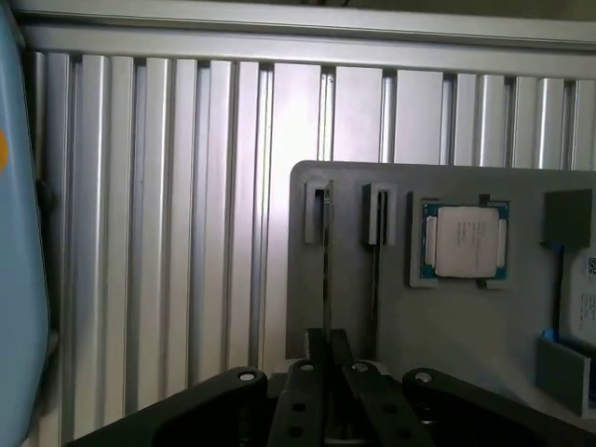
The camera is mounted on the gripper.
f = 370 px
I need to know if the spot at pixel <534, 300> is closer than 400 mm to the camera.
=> Yes.
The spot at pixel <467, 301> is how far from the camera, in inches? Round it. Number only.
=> 9
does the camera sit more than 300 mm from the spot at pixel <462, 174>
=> No.
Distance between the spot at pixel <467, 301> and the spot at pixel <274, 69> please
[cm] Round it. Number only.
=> 19
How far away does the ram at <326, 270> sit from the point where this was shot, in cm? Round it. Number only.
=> 23
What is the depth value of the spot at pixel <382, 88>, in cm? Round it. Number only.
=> 24
